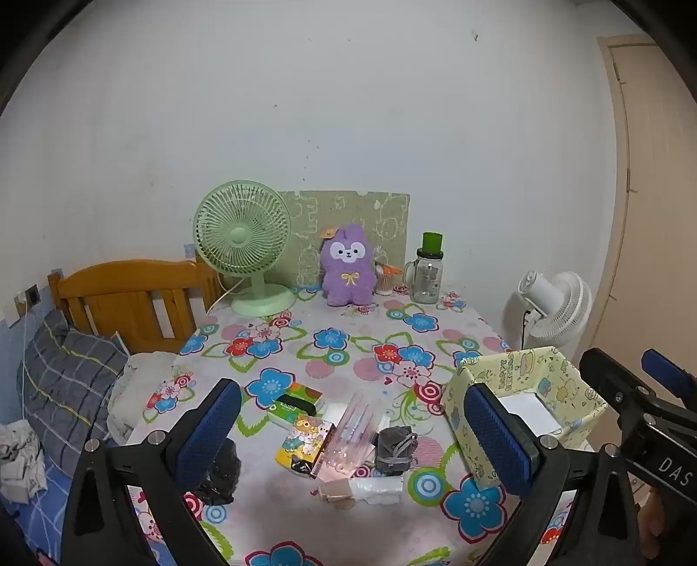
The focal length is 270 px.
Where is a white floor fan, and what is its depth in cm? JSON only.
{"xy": [560, 303], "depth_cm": 69.5}
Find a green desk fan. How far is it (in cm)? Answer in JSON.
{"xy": [243, 219], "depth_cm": 48.7}
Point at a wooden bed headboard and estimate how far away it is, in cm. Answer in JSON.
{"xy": [126, 285], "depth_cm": 68.7}
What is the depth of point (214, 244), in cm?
50.1
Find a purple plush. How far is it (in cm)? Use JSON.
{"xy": [347, 254], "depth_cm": 68.2}
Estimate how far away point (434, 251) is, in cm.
65.8
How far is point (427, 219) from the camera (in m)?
0.755
